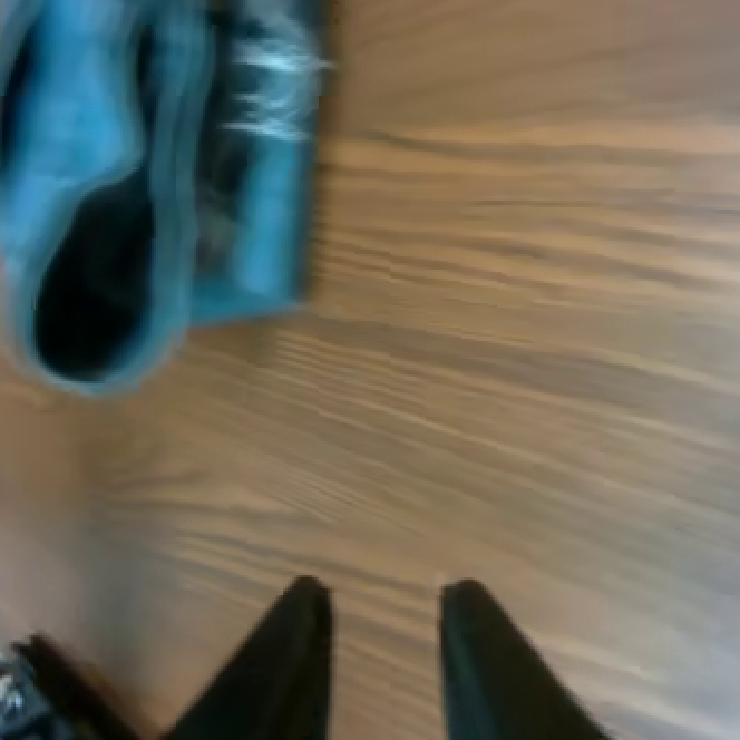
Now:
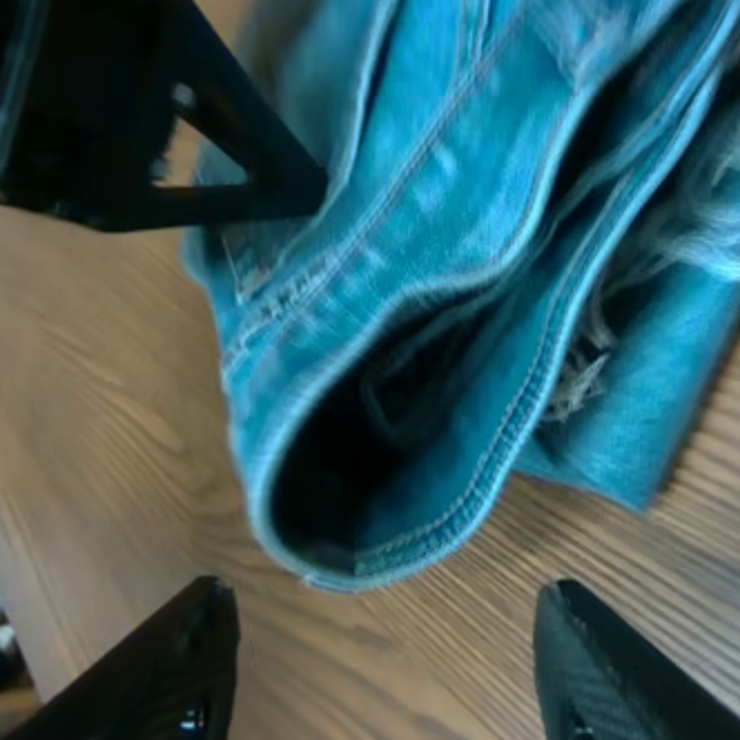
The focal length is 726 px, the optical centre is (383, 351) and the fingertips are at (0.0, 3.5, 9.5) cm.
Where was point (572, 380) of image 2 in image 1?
[226, 231]
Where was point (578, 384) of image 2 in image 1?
[230, 232]
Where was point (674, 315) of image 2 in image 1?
[260, 172]
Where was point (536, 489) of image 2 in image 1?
[246, 324]
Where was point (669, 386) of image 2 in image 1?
[274, 218]
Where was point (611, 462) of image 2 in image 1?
[265, 278]
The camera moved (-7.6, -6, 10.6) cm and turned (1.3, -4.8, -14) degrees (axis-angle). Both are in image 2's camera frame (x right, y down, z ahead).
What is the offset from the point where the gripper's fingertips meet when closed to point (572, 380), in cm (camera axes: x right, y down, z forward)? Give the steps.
In image 1: (226, 231)
Lens distortion: small
Corrected for the turn = (226, 231) rotated by (-1.3, 4.8, 14) degrees = (320, 223)
Shift in x = 320 − 572 = -252 px
Pixels from centre = 320 − 383 = -63 px
Depth = (focal length × move right − pixels from centre × move ahead) / shift = (726 × (-7.6) − (-63) × 10.6) / (-252) = (-5517.6 − (-667.8)) / (-252) = -4849.8 / (-252) = 19.2 cm
Right of the camera = (x − centre x) × depth / focal length = (572 − 383) × 19.2 / 726 = 5.0 cm
Down from the camera = (y − centre y) × depth / focal length = (380 − 351) × 19.2 / 726 = 0.8 cm
Offset = (right, down, depth) − fingertips = (5.0, 0.8, 19.2) − (0.0, 3.5, 9.5) = (5.0, -2.7, 9.7) cm
Between the fingers? no
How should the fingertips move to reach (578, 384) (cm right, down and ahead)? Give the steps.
In image 1: (230, 232)
Lens distortion: small
Corrected for the turn = (230, 232) rotated by (-1.3, 4.8, 14) degrees = (323, 224)
Shift in x = 323 − 578 = -255 px
Pixels from centre = 323 − 383 = -60 px
Depth = (focal length × move right − pixels from centre × move ahead) / shift = (726 × (-7.6) − (-60) × 10.6) / (-255) = (-5517.6 − (-636)) / (-255) = -4881.6 / (-255) = 19.1 cm
Right of the camera = (x − centre x) × depth / focal length = (578 − 383) × 19.1 / 726 = 5.1 cm
Down from the camera = (y − centre y) × depth / focal length = (384 − 351) × 19.1 / 726 = 0.9 cm
Offset = (right, down, depth) − fingertips = (5.1, 0.9, 19.1) − (0.0, 3.5, 9.5) = (5.1, -2.6, 9.6) cm
Between the fingers? no
